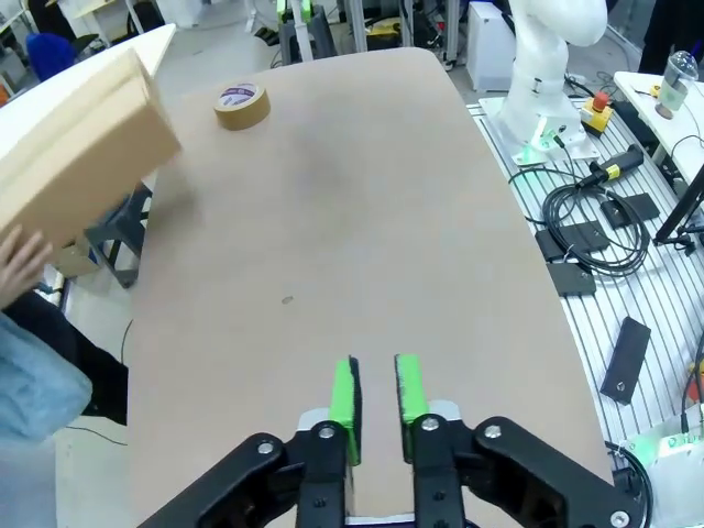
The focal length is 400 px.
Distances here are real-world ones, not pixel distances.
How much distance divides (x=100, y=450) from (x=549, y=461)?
5.750 feet

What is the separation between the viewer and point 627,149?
2.626ft

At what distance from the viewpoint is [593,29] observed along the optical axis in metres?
0.48

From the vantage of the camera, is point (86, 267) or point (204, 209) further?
point (86, 267)

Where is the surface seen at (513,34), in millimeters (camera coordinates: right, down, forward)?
(872, -1252, 1743)

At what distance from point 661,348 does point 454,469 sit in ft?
2.39

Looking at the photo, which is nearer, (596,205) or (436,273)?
(436,273)

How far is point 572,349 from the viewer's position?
17.61 inches

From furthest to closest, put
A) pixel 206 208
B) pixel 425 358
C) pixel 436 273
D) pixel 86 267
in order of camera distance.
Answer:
pixel 86 267, pixel 206 208, pixel 436 273, pixel 425 358

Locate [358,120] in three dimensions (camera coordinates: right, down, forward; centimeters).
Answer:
(1.5, -27.1, 69.3)

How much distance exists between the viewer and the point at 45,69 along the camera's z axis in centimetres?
219.4

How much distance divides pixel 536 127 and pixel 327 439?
85.1 cm

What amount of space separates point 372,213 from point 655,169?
2.518 feet

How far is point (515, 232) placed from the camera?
1.777ft

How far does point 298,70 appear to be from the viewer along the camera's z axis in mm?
806

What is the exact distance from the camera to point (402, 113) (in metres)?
0.69

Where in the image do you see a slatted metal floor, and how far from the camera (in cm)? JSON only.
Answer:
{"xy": [649, 331], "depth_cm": 56.3}

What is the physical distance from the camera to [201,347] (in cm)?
50.1
